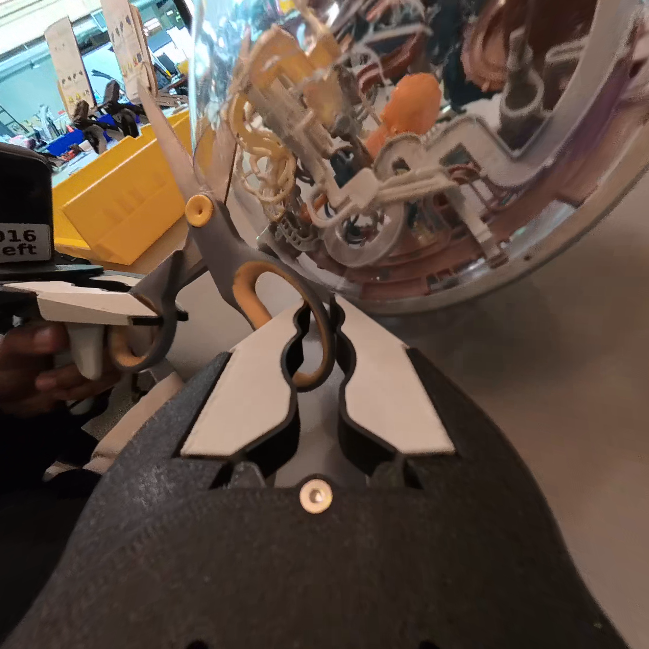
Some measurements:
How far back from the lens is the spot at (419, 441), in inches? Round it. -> 3 in.
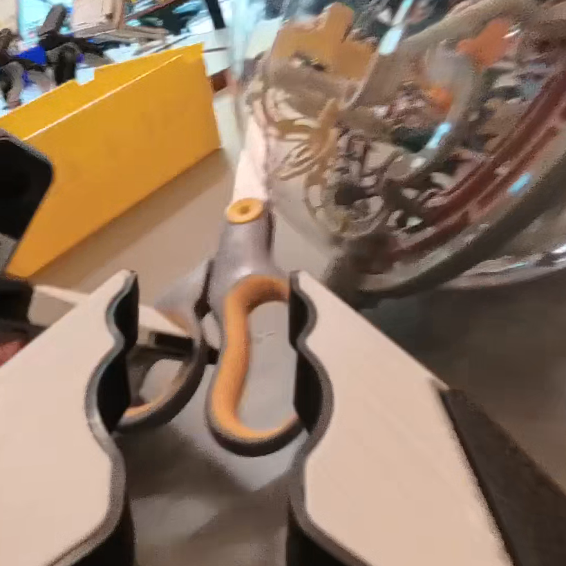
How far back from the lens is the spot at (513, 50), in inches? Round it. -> 7 in.
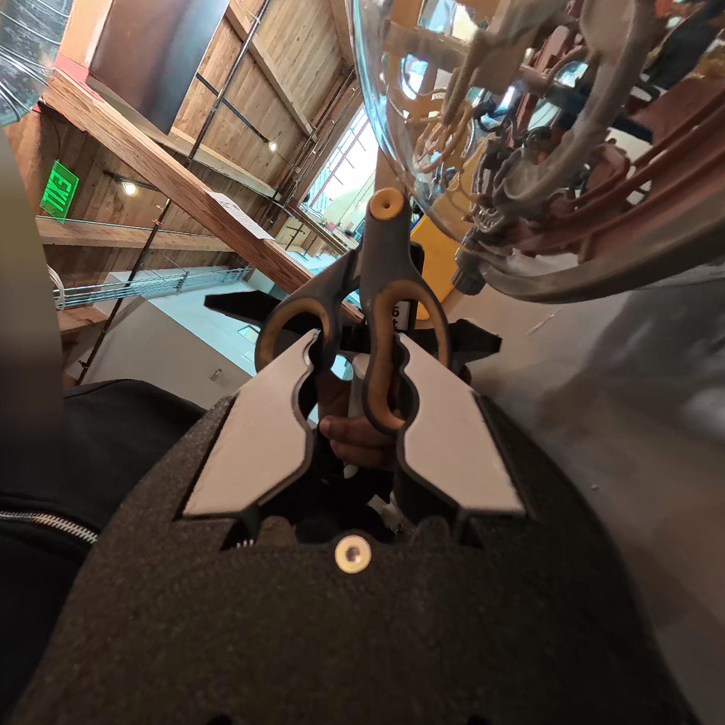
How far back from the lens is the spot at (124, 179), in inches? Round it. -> 121 in.
